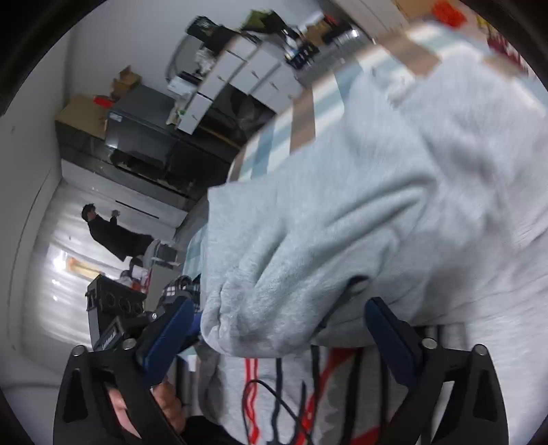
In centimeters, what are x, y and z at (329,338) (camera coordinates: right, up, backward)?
(3.5, -7.1, -13.3)

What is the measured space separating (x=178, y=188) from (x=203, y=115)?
1.028m

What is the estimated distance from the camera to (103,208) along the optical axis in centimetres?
208.1

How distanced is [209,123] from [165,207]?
1.349m

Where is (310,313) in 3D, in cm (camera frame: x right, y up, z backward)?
(1.9, -4.9, -12.7)

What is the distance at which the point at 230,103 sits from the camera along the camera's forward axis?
4.766 ft

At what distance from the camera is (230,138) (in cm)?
151.0

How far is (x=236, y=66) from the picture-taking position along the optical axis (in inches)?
35.12

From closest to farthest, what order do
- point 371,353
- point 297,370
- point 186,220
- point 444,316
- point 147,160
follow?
1. point 444,316
2. point 371,353
3. point 297,370
4. point 147,160
5. point 186,220

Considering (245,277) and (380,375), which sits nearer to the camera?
(380,375)

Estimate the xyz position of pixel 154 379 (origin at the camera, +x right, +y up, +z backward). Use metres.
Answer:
(-0.049, -0.056, -0.057)

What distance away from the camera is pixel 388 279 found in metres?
0.115

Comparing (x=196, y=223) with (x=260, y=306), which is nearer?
(x=260, y=306)

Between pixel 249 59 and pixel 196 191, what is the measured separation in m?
1.433

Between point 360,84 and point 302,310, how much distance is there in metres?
0.241

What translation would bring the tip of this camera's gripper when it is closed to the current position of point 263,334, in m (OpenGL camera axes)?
(-0.012, -0.030, -0.003)

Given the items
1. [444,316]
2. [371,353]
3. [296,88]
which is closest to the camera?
[444,316]

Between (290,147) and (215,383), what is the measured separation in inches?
14.75

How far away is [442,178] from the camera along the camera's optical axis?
0.101 meters

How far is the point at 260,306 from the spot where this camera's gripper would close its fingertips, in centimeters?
1.6

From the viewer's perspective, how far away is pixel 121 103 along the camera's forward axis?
3.415 feet

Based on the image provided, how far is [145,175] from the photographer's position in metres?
1.810

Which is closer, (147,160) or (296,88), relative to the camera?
(296,88)

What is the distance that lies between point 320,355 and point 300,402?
0.162 feet

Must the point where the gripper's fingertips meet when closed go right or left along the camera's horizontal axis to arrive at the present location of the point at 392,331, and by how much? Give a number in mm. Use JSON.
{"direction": "right", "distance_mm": 47}

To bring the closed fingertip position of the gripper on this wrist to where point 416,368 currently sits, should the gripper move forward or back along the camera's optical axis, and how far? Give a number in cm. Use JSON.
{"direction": "back", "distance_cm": 7.6}

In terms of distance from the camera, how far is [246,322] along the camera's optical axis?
0.131m
